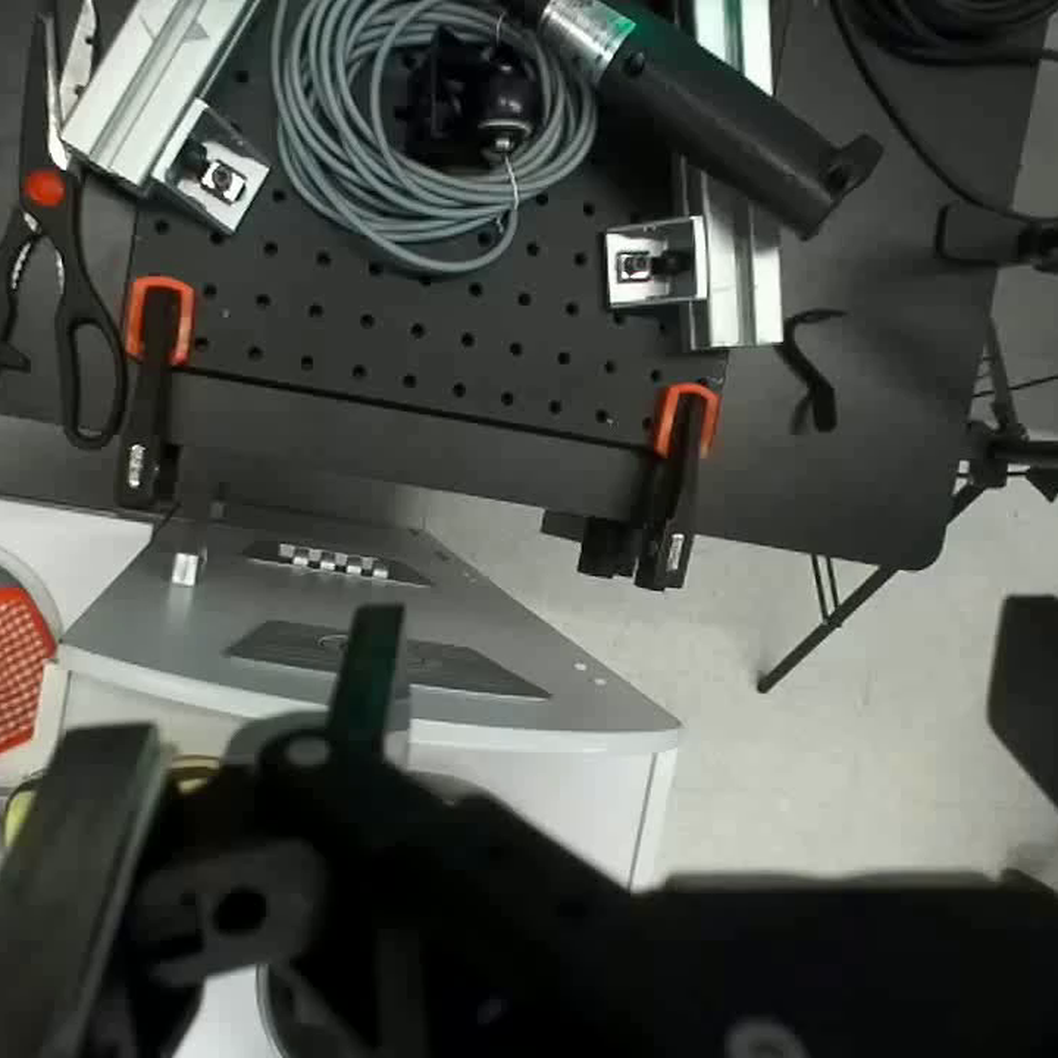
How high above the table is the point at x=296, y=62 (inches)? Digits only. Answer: 0.9
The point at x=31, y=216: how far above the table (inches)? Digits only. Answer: 0.0
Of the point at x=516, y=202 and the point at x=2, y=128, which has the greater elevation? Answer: point at x=516, y=202
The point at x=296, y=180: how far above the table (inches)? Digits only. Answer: 0.6
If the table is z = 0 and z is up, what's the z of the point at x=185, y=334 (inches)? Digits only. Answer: 0.6
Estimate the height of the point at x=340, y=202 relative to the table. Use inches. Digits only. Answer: 0.9
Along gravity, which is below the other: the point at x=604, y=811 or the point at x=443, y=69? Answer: point at x=443, y=69
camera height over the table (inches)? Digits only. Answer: 21.5
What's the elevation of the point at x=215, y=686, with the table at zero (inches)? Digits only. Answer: 6.4
